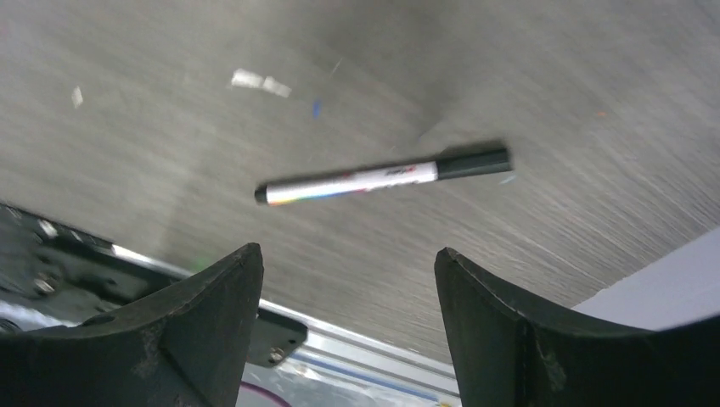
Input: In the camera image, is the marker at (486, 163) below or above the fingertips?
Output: Above
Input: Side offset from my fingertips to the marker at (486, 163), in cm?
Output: right: 7.3
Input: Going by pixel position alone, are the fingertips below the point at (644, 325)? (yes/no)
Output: No
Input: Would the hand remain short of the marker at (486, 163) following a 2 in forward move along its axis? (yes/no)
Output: Yes
